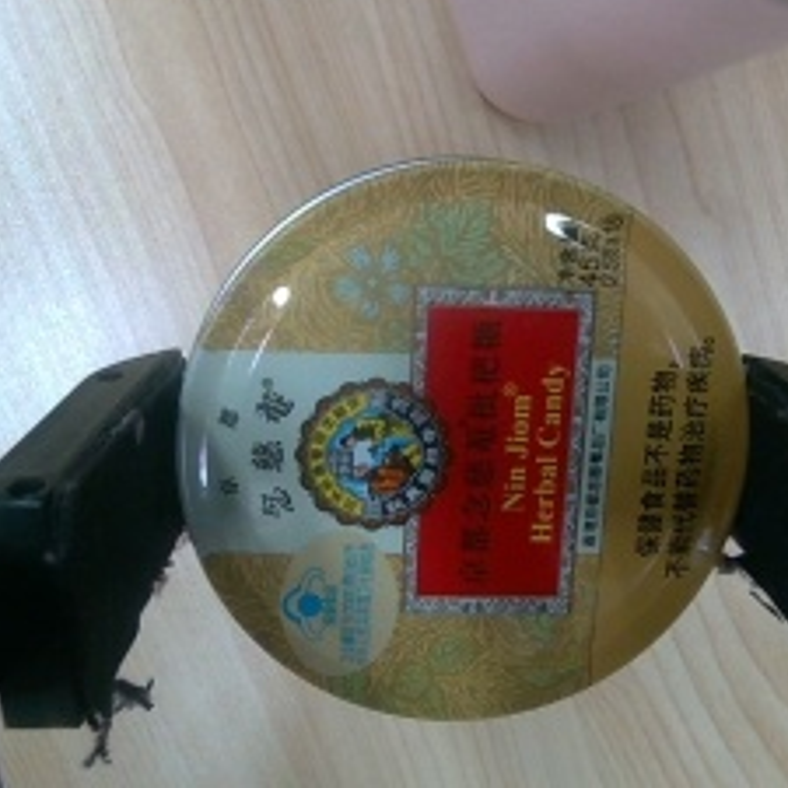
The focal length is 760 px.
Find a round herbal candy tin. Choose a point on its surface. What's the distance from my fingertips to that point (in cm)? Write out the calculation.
Where the fingertips would meet: pixel (437, 411), depth ≈ 11.2 cm
Round herbal candy tin: pixel (464, 450), depth ≈ 8.3 cm
Forward = object depth - fingertip depth = 8.3 - 11.2 = -2.9 cm
Right of the fingertips ≈ 0.1 cm
Down from the fingertips ≈ 0.3 cm
Total distance = √(forward² + right² + down²) = √((-2.9)² + 0.1² + 0.3²) = 2.9 cm
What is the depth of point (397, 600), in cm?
8.6
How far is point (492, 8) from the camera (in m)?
0.167
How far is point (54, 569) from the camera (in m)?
0.065
